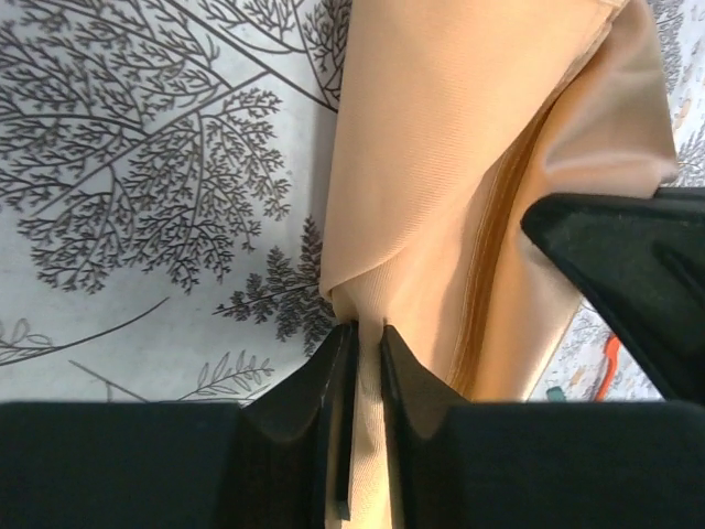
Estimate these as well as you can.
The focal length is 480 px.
I'm wondering how far the point at x=378, y=171 is from the point at x=22, y=212. Give it in meters.
0.074
So how far away from us is the point at x=422, y=159 in this picture? Give it in meters.
0.118
Let me check the distance from the point at x=497, y=121 to the point at x=345, y=39. Give it in meters.
0.044
From the point at x=494, y=149, how far is the point at x=599, y=150? Give it in meters.
0.039
what is distance of the point at x=345, y=39 to the camera
Give it in meters.
0.109
quick q: the point at x=494, y=149 under 0.09 meters from the cam?
no
Find the difference in distance from the camera, the point at x=497, y=121 versus the point at x=22, y=212. Give it in meters.
0.038
Which of these two is further from the camera: the point at x=599, y=150, the point at x=378, y=171?
point at x=599, y=150
